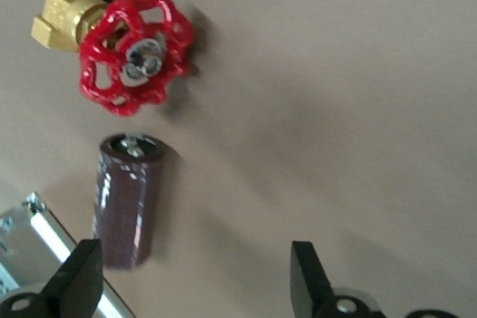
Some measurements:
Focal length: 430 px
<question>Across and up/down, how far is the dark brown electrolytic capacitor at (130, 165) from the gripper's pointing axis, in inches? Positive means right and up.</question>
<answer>-1.2, 1.4</answer>
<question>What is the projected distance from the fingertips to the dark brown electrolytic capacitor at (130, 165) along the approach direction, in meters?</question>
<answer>0.031</answer>
